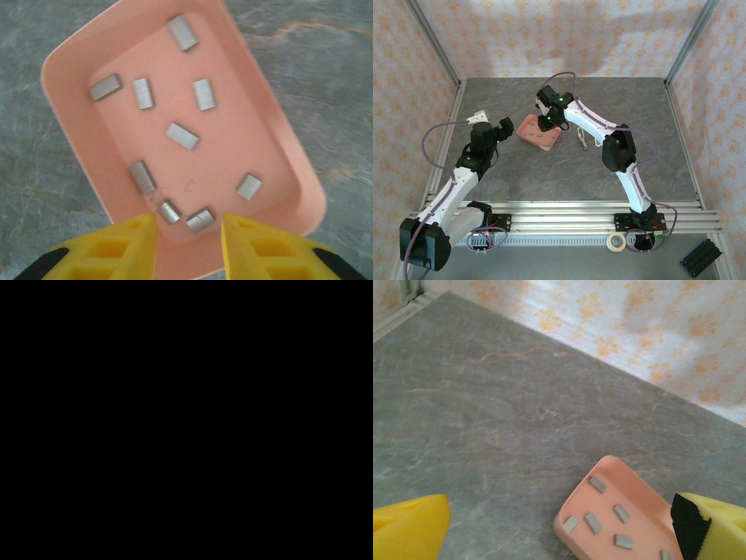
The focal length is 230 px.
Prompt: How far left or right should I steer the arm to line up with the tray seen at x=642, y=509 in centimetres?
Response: 12.1 to the right

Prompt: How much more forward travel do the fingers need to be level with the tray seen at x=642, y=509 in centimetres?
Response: 17.5

